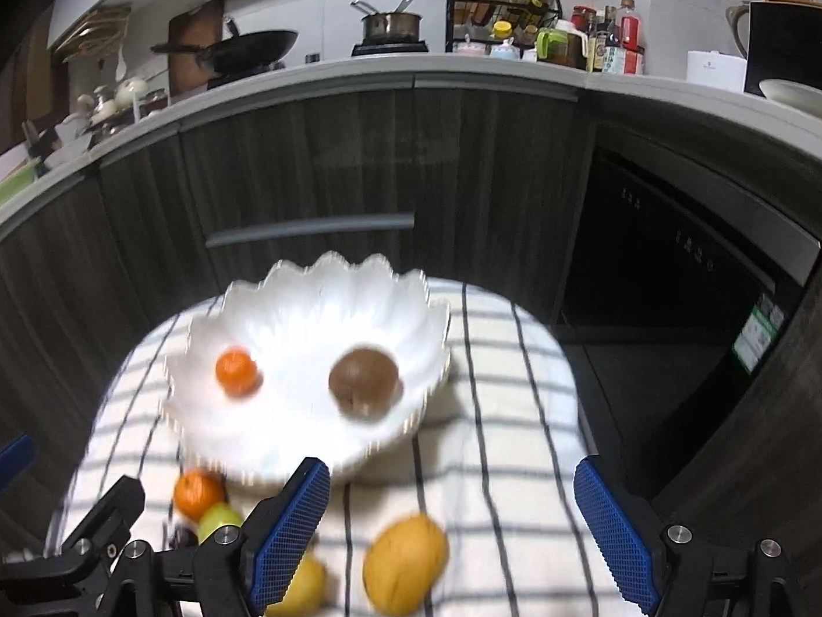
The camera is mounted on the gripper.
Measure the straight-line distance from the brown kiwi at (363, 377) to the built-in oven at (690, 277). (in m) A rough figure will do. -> Looks like 0.45 m.
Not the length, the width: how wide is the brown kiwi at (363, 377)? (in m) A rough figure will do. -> About 0.06 m, judging by the image.
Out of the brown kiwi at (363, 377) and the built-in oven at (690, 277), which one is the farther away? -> I'd go with the built-in oven.
